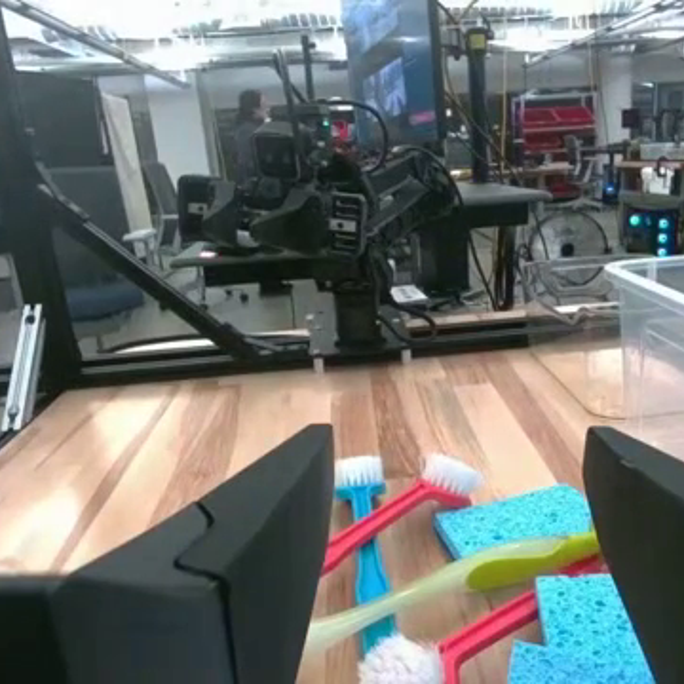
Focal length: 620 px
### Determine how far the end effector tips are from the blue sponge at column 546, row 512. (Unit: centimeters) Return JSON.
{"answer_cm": 32.3}

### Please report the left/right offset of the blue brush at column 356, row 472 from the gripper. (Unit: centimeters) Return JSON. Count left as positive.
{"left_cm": 4.4}

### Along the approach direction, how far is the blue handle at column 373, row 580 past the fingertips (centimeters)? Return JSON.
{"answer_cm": 19.7}

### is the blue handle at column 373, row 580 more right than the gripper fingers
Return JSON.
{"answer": false}

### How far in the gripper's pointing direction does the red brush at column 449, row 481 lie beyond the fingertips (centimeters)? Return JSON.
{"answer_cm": 27.7}

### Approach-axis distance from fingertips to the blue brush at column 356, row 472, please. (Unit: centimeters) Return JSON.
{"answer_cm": 29.4}

